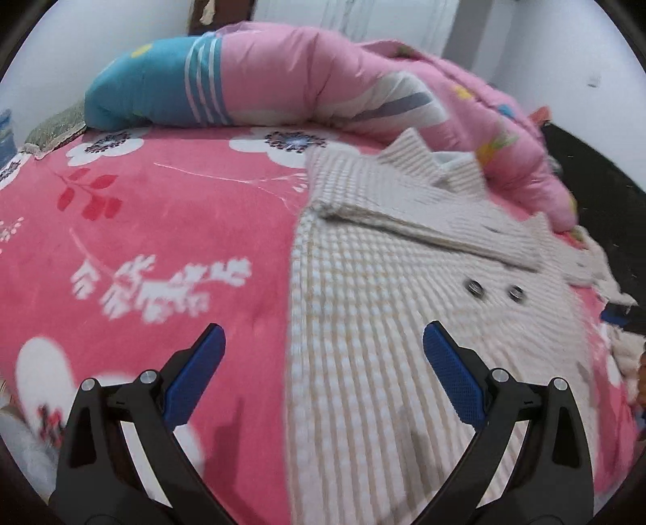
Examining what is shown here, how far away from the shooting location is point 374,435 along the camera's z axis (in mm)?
123

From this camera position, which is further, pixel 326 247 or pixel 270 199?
pixel 270 199

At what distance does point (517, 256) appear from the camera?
0.943 ft

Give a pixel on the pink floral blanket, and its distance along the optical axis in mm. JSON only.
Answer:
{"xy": [161, 225], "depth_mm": 213}

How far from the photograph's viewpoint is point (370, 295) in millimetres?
195

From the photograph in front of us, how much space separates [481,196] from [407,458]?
19.54 inches

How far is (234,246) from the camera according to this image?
0.707ft

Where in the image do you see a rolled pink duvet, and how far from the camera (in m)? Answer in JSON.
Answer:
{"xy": [323, 81], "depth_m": 0.419}

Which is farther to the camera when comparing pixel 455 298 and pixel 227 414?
pixel 455 298

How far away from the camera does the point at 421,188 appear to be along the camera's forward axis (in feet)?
1.25

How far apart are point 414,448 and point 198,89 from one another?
1.933ft

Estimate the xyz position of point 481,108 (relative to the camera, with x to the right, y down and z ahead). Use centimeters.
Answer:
(39.9, -37.8, 45.5)

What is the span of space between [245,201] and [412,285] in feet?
0.66

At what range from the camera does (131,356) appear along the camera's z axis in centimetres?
12.2

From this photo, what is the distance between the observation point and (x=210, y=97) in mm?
375

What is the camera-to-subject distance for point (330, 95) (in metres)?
0.45

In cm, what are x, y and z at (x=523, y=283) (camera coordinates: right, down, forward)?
(27.5, 3.7, 26.0)

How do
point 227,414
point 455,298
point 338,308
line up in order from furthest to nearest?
point 455,298 > point 338,308 > point 227,414

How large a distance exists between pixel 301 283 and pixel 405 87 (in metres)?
0.51

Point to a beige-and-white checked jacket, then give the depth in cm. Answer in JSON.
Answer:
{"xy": [384, 323], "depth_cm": 18.0}
